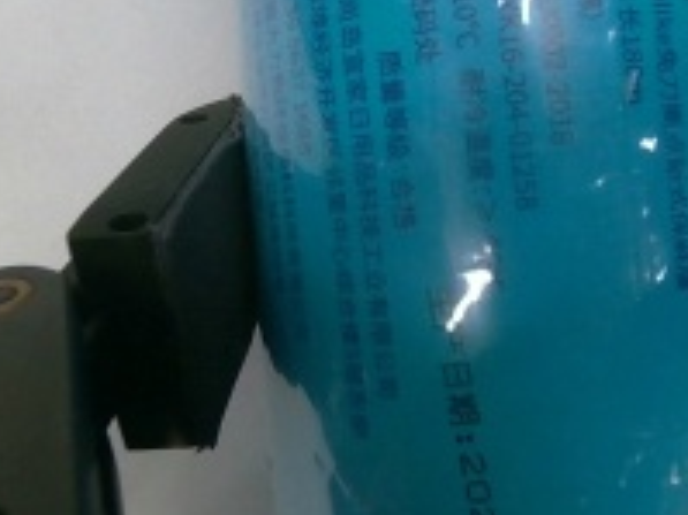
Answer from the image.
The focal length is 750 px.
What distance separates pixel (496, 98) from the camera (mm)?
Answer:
Approximately 70 millimeters
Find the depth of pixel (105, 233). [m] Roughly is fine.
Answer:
Approximately 0.08 meters
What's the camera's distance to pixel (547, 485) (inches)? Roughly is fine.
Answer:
Approximately 3 inches
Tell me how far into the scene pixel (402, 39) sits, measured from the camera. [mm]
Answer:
Approximately 73 millimeters
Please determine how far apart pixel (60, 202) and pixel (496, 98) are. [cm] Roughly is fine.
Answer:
Approximately 7 centimeters
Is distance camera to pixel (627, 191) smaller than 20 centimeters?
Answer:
Yes
